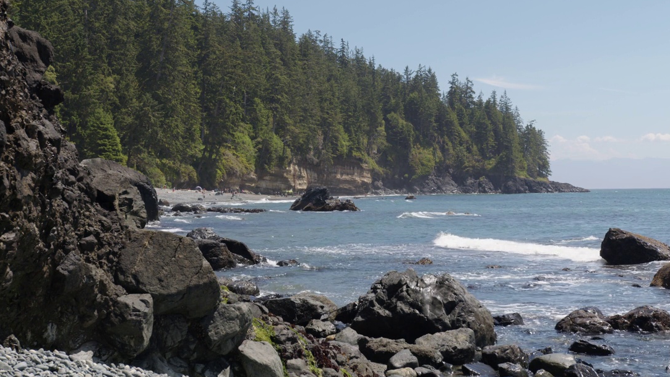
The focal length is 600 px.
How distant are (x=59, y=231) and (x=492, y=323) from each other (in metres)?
11.1

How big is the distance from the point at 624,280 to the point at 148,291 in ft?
66.2

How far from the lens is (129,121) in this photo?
199ft

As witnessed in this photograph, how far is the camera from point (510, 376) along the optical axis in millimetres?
12252

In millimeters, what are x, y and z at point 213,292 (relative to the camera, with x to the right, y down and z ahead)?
(-1805, 1540, 8816)

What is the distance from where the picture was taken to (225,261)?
2519cm

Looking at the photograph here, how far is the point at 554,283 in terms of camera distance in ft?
74.7

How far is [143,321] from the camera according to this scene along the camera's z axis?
8.00 m

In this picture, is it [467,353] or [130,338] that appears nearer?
[130,338]

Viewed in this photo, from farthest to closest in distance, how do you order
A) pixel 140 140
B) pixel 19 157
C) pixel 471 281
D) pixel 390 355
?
pixel 140 140
pixel 471 281
pixel 390 355
pixel 19 157

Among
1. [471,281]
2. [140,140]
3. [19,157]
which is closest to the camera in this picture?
[19,157]

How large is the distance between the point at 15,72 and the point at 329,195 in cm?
6315

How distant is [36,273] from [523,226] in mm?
48537

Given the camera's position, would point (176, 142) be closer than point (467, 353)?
No

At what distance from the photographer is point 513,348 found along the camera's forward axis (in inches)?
514

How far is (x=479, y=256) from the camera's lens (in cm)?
3112

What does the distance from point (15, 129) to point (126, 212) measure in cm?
415

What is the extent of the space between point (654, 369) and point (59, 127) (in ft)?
40.2

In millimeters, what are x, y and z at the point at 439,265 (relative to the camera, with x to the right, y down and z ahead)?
(4701, 3483, 26978)

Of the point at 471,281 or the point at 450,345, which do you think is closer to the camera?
the point at 450,345

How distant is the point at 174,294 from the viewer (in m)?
8.46

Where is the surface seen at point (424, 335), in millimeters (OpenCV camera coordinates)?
(2118, 3467, 14159)

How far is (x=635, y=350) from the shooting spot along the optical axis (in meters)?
14.0
